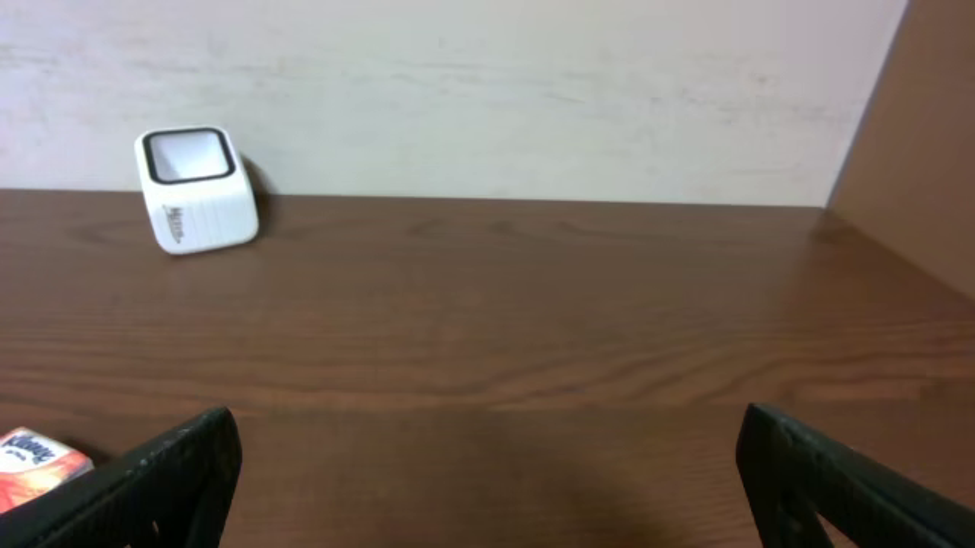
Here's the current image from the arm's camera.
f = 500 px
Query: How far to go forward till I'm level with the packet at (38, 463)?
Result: The gripper's remaining advance to be level with the packet at (38, 463) is 10.0 cm.
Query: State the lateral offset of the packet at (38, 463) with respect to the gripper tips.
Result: Seen from the wrist camera, the packet at (38, 463) is offset from the fingertips by 21.1 cm to the left.
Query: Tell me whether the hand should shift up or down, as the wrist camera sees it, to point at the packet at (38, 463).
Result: In the camera picture, the jaws need to travel toward the packet at (38, 463) by going down.
